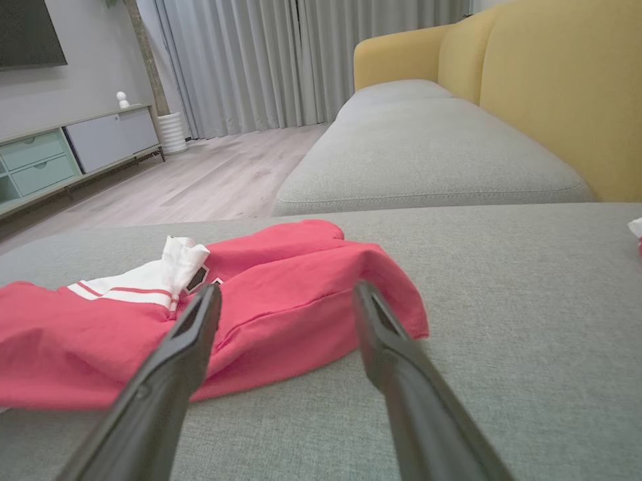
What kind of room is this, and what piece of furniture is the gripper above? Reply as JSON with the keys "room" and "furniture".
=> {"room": "living room", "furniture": "sofa"}
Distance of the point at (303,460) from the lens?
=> It's roughly 15.6 centimeters from the lens.
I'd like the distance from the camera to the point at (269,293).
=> Looks like 20.5 centimeters.
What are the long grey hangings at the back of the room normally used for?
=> Covering a window and blocking light
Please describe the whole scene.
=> A gripper with two dark fingers is held over a grey sofa seat, where a crumpled piece of red fabric with white striped trim is lying. The sofa has a yellow back, and behind it are long grey curtains and a light wood floor. On the left there is a low cabinet with green and grey fronts, a plant in a white pot and part of a dark screen on the wall.
